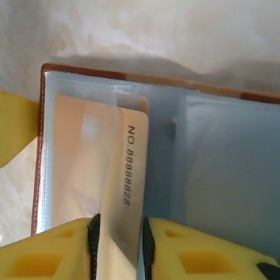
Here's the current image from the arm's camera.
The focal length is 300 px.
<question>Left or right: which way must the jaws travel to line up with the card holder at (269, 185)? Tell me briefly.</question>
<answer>right</answer>
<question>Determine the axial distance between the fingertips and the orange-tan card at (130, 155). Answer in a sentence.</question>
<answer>It's 0.6 inches.</answer>
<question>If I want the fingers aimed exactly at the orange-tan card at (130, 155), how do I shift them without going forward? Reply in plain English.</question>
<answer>Needs 0.1 inches to the right and 0.7 inches up to point at the orange-tan card at (130, 155).</answer>
